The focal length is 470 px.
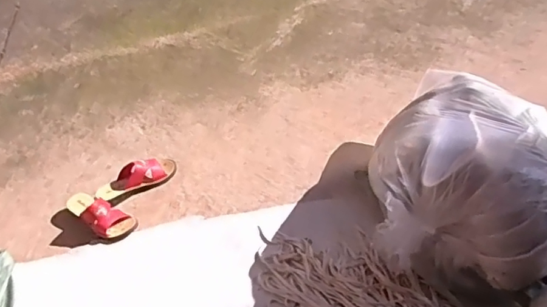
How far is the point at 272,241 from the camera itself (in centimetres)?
118.1

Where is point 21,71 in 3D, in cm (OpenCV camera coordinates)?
(-104.8, -34.2, 197.4)

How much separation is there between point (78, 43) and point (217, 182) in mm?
1166

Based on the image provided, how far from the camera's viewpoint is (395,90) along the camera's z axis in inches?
63.01

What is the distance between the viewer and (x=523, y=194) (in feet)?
2.924

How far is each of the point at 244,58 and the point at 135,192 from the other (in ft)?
2.469

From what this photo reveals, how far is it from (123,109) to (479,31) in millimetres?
1369

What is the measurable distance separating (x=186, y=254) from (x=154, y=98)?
28.65 inches

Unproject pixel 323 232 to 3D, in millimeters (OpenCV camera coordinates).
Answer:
(123, 197, 1178)

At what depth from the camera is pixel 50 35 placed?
2206 millimetres

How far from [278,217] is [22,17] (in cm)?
192.7

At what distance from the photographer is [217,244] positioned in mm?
1201

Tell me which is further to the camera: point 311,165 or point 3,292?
point 311,165

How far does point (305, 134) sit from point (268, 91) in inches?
10.56

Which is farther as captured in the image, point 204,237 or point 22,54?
point 22,54

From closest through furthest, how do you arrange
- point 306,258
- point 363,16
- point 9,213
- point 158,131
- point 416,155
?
point 416,155, point 306,258, point 9,213, point 158,131, point 363,16

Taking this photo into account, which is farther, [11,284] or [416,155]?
[11,284]

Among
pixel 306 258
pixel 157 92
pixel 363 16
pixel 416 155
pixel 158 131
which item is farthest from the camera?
pixel 363 16

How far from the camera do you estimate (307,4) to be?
2.118m

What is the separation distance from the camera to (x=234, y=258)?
3.803 feet

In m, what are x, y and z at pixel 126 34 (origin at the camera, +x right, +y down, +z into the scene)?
(-0.657, -0.530, 2.116)

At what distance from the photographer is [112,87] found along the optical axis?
5.903ft

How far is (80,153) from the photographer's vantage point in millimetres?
1531
